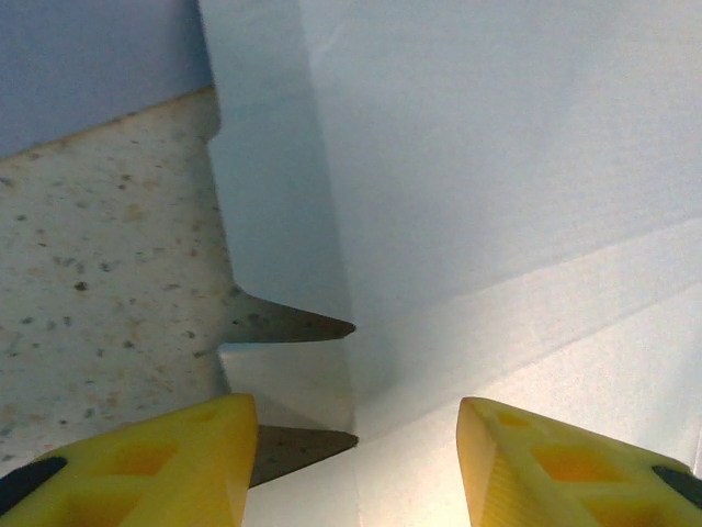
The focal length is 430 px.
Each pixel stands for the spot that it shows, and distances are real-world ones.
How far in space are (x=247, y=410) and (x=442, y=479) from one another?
0.086 m

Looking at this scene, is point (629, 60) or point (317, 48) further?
point (629, 60)

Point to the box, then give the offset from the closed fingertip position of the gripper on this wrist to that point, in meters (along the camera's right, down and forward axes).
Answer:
(494,165), offset (0.047, -0.067, 0.051)

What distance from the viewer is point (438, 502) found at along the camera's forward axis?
0.142 metres

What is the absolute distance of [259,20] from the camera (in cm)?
10.2

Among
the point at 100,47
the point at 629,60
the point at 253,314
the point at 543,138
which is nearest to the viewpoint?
the point at 100,47

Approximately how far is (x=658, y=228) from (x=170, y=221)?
0.693 feet

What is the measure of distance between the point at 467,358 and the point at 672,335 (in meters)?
0.148

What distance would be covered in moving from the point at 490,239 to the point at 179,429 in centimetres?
11.1

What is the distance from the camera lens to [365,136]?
11.9 cm

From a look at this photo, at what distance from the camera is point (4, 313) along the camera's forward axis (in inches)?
3.62

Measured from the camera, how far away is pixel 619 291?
18.6 cm

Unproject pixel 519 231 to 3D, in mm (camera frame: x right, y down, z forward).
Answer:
(60, -11, 151)

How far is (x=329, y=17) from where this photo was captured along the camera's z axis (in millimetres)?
110

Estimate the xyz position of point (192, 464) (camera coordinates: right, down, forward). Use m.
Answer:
(-0.024, 0.030, 0.063)

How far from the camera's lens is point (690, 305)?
0.226 m

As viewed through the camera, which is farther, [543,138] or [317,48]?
[543,138]

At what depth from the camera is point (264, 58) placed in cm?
10.3
